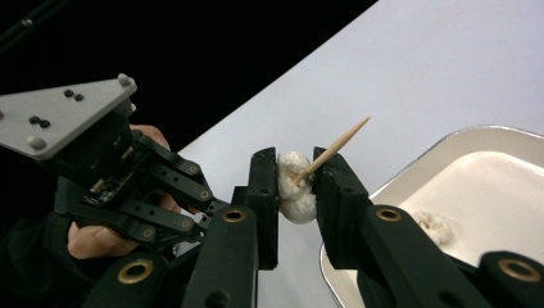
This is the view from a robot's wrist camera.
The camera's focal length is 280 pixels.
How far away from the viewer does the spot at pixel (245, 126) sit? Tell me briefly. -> Its depth is about 41.9 cm.
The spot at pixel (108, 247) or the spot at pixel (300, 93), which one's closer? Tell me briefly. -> The spot at pixel (108, 247) is closest.
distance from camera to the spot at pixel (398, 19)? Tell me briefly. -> 39.6 cm.
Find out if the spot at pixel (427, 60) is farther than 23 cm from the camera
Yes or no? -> Yes.
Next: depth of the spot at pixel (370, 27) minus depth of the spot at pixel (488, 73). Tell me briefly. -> Around 19.3 cm, I think.
